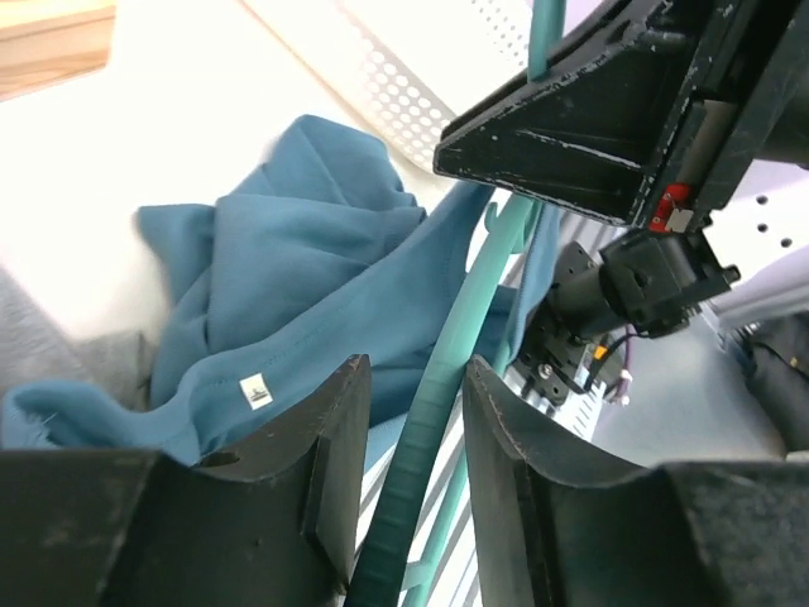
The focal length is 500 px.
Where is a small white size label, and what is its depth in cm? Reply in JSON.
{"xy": [257, 392], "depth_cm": 24.0}
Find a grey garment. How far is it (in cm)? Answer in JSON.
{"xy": [114, 363], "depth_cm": 23.9}
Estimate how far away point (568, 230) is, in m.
0.567
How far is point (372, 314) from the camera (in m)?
0.269
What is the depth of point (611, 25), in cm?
16.1
